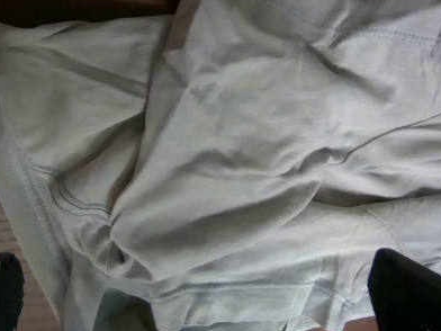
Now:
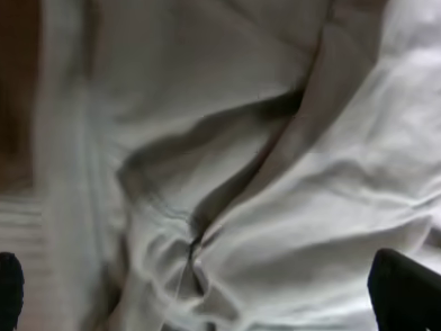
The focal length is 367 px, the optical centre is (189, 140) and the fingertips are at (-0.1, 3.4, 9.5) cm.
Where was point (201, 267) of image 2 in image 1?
[115, 241]
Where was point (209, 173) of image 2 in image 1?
[100, 175]
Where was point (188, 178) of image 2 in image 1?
[87, 181]
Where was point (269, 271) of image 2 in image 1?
[170, 239]
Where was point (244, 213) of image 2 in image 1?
[135, 199]
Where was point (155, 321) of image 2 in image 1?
[99, 286]
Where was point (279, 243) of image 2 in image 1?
[176, 218]
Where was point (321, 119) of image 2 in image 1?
[158, 128]
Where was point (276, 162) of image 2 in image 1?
[140, 161]
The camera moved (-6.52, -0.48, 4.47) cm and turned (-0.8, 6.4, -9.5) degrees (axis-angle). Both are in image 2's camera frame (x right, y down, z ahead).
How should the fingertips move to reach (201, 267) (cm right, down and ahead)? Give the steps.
Same point in image 1: (115, 241)
Lens distortion: small
With the camera's turn undone = (115, 241) rotated by (0.8, -6.4, 9.5) degrees = (56, 221)
Disparity in x = 56 - 201 = -145 px
Pixels from centre = 56 - 189 = -133 px
Depth = (focal length × move right - pixels from centre × move ahead) / disparity = (367 × (-6.52) - (-133) × 4.47) / (-145) = (-2392.84 - (-594.51)) / (-145) = -1798.33 / (-145) = 12.4 cm
Right of the camera = (x - centre x) × depth / focal length = (201 - 189) × 12.4 / 367 = 0.4 cm
Down from the camera = (y - centre y) × depth / focal length = (267 - 140) × 12.4 / 367 = 4.3 cm
From the fingertips = (right, down, depth) - fingertips = (0.4, 4.3, 12.4) - (-0.1, 3.4, 9.5) = (0.5, 0.9, 2.9) cm
Between the fingers? no
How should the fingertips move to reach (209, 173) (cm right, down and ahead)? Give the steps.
Same point in image 1: (100, 175)
Lens distortion: small
With the camera's turn undone = (100, 175) rotated by (0.8, -6.4, 9.5) degrees = (51, 152)
Disparity in x = 51 - 209 = -158 px
Pixels from centre = 51 - 189 = -138 px
Depth = (focal length × move right - pixels from centre × move ahead) / disparity = (367 × (-6.52) - (-138) × 4.47) / (-158) = (-2392.84 - (-616.86)) / (-158) = -1775.98 / (-158) = 11.2 cm
Right of the camera = (x - centre x) × depth / focal length = (209 - 189) × 11.2 / 367 = 0.6 cm
Down from the camera = (y - centre y) × depth / focal length = (173 - 140) × 11.2 / 367 = 1.0 cm
From the fingertips = (right, down, depth) - fingertips = (0.6, 1.0, 11.2) - (-0.1, 3.4, 9.5) = (0.7, -2.4, 1.7) cm
Between the fingers? no
